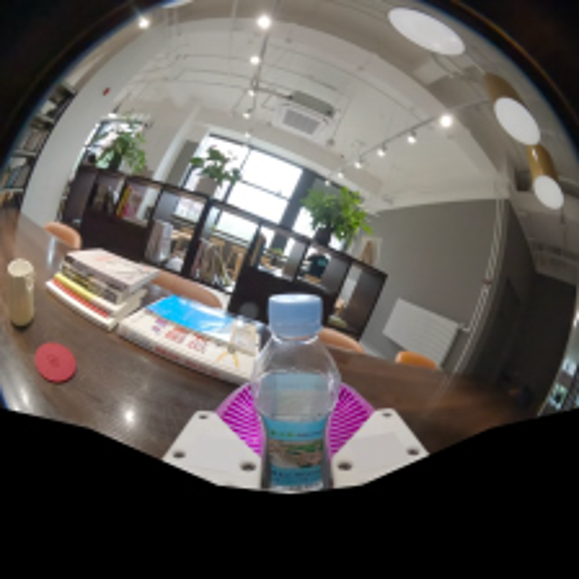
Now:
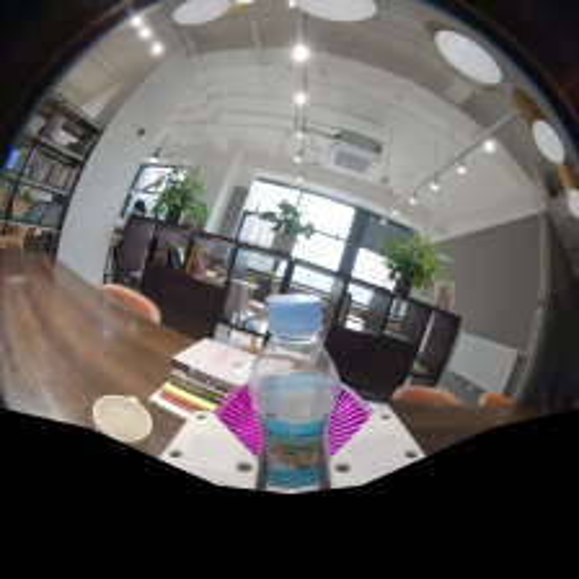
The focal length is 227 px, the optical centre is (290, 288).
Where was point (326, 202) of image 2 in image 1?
[274, 161]
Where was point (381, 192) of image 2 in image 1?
[330, 156]
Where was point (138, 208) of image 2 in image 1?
[89, 160]
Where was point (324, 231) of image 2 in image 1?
[265, 187]
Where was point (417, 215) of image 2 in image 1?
[365, 183]
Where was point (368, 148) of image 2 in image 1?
[319, 110]
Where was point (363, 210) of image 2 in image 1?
[309, 171]
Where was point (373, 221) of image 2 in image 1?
[318, 182]
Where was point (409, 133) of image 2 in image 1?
[368, 103]
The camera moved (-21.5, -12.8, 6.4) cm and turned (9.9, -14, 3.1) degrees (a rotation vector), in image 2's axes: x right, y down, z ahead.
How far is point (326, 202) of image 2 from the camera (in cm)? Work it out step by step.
Match in image 1: (274, 161)
Lens distortion: too large to triangulate
Depth by eye ~ 620.1 cm
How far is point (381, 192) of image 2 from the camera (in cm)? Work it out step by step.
Match in image 1: (330, 156)
Lens distortion: too large to triangulate
Depth by eye ~ 556.0 cm
